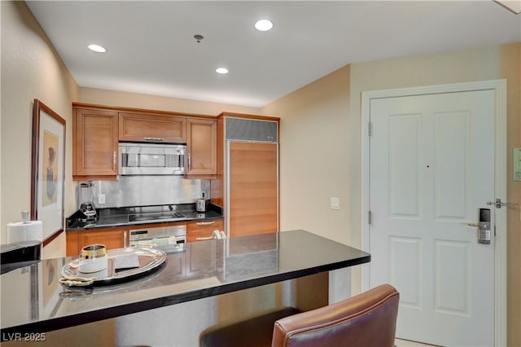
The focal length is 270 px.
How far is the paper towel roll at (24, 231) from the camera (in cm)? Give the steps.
Endpoints: (6, 233), (42, 230)
True size ≈ 18.5 cm
Apparent size = sqrt((42 - 6)^2 + (233 - 230)^2) = 36 px
Depth = focal length * true size / apparent size = 270 * 18.5 / 36 = 138.8 cm
